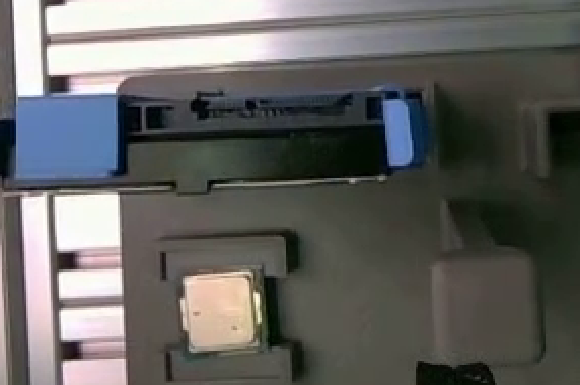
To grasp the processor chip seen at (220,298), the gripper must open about 3.3 cm.
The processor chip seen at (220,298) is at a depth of 33.5 cm.
